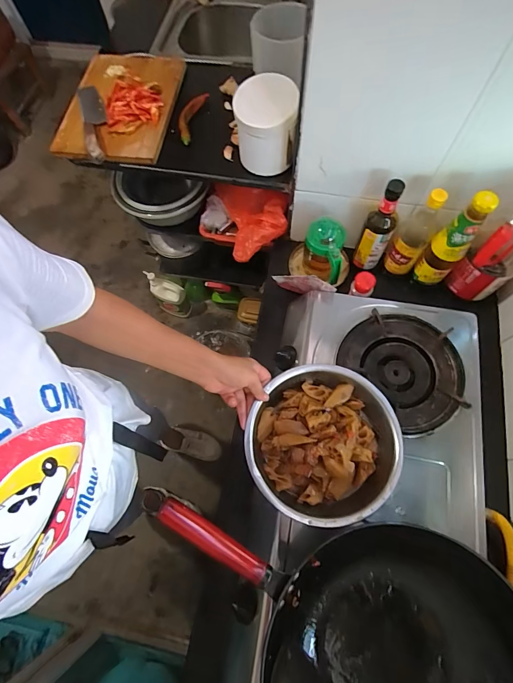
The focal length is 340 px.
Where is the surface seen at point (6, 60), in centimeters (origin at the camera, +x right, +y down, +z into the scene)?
(-109.1, -122.6, 150.2)

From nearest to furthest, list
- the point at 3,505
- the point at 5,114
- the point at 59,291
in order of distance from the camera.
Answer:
1. the point at 3,505
2. the point at 59,291
3. the point at 5,114

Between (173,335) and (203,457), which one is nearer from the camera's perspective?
(173,335)

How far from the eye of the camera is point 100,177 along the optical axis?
1.683 m

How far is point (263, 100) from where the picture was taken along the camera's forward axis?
24.05 inches

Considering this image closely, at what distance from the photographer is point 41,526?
0.902 feet

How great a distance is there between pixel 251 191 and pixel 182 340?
1.708ft

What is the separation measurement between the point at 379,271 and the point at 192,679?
3.976 ft

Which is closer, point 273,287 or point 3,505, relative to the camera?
point 3,505

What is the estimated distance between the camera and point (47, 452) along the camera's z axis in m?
0.269

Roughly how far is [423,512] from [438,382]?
22.8 centimetres

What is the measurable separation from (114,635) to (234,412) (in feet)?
2.509

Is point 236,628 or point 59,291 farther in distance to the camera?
point 236,628

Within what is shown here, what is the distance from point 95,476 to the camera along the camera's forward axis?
39.3cm

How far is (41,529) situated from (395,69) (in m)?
0.899

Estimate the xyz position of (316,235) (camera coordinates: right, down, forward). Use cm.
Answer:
(12.5, -22.1, 71.8)

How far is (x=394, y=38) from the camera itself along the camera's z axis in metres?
0.602

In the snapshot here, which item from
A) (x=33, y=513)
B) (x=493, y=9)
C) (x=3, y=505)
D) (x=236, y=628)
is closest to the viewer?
(x=3, y=505)

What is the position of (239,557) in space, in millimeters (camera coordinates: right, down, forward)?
(-21, 269, 428)

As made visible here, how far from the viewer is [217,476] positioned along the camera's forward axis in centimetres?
124.8

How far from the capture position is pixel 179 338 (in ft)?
1.556

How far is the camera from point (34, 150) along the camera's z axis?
1716 millimetres

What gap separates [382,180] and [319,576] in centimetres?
66.9
